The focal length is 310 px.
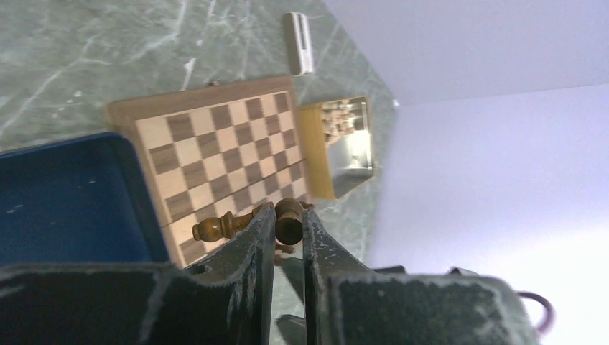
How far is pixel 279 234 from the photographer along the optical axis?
5.59 inches

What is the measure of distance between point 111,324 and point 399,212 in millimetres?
876

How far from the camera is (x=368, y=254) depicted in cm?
84.3

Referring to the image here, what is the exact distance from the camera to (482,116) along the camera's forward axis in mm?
806

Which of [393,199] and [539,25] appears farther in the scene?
[393,199]

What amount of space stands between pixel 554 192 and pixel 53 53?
0.88 meters

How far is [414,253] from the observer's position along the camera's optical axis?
799 mm

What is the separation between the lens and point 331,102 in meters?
0.59

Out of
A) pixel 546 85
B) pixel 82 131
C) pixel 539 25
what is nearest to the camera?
pixel 82 131

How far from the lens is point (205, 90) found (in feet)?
1.29

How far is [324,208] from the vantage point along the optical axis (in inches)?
25.69

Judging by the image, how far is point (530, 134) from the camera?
729 millimetres

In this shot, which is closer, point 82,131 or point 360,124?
point 82,131

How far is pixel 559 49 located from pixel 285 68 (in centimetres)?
54.8

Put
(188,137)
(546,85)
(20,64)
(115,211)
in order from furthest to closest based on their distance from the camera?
(546,85)
(188,137)
(115,211)
(20,64)

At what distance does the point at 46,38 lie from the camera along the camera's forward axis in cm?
28.7

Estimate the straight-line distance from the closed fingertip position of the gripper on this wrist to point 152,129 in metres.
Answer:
0.26

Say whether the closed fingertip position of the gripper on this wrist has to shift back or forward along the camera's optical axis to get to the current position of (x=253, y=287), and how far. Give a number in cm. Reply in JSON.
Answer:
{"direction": "back", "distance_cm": 7.4}

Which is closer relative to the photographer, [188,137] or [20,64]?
[20,64]

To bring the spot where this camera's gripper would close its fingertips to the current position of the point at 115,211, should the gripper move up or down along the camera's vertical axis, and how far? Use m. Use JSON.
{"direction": "down", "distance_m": 0.023}

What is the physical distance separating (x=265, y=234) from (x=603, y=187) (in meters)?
0.81

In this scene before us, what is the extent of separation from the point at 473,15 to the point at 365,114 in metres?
0.27

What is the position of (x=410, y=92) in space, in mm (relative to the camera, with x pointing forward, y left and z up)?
(876, -302, 233)

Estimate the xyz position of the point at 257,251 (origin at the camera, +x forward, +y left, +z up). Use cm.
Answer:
(8.9, 1.3, -2.2)

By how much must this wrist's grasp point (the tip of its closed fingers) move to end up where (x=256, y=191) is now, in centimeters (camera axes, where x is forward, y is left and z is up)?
(31.4, 6.5, -0.8)

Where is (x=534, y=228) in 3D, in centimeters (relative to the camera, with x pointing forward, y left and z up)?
(66.7, -50.2, -11.7)

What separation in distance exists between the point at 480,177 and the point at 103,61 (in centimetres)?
79.3
